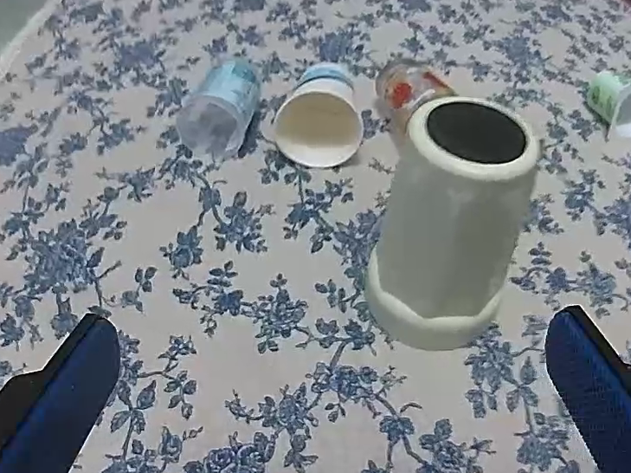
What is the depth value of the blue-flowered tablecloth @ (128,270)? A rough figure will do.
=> Close to 35 centimetres.
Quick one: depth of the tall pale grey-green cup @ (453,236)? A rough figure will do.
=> 26 centimetres, roughly.
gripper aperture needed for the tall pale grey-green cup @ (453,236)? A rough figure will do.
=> About 7 centimetres.
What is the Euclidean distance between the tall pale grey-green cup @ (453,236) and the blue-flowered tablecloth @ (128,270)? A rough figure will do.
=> ~22 centimetres
